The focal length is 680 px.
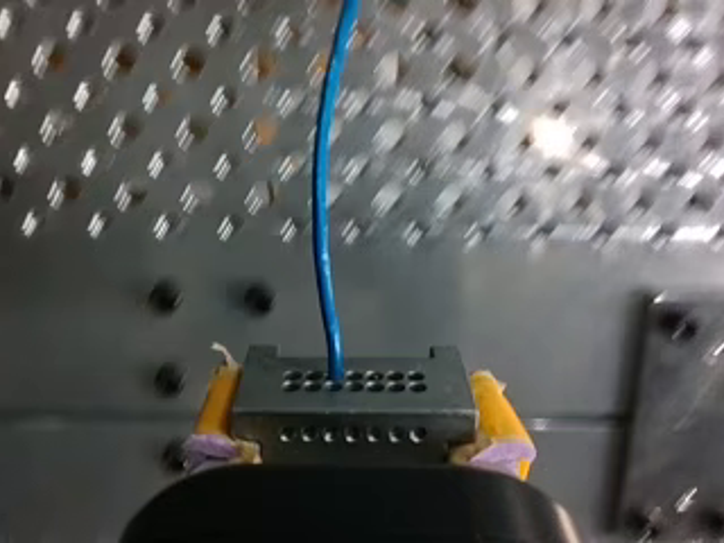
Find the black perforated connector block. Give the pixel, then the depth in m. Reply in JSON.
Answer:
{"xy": [351, 410], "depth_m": 0.115}

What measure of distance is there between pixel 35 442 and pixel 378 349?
4.79 inches

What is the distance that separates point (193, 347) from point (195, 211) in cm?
4.6

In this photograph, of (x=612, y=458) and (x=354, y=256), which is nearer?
(x=354, y=256)

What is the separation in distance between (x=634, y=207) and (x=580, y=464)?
0.094 meters

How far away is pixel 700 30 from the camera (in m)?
0.209

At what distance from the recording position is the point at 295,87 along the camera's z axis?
205 millimetres

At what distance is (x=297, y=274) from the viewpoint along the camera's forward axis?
22.0 centimetres

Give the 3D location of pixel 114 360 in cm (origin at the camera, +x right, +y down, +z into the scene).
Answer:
(-8.2, 3.0, 22.4)

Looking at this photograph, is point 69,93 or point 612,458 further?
point 612,458

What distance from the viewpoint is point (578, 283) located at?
228mm

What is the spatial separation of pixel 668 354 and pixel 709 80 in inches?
3.46

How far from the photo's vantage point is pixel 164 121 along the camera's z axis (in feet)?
0.672

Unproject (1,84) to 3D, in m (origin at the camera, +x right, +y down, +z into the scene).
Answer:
(-0.105, -0.054, 0.199)

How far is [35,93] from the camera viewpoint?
0.200 meters

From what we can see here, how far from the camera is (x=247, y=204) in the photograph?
0.699 ft

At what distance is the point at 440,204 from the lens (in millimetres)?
217
